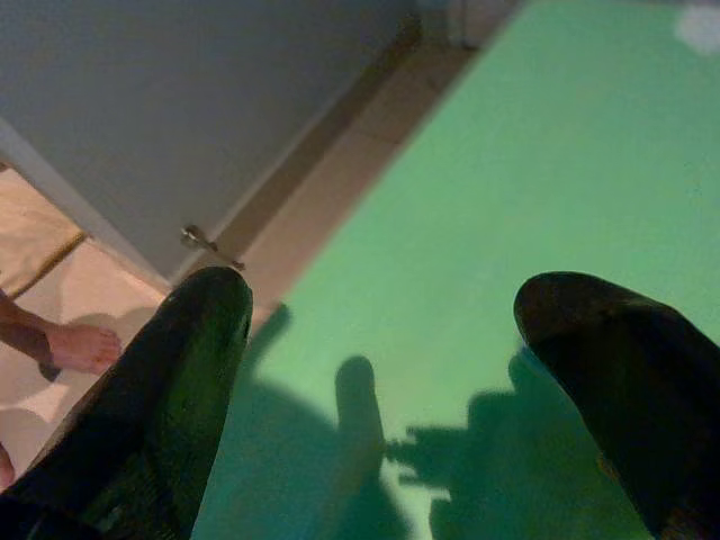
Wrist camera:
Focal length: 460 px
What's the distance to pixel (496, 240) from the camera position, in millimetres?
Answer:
246mm.
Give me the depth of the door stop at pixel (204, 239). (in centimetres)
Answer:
89.0cm.
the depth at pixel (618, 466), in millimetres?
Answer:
78mm.
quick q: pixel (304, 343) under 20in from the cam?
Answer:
Yes.
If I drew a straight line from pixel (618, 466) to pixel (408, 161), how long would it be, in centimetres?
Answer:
23.3cm.
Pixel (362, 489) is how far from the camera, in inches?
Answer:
7.5in.
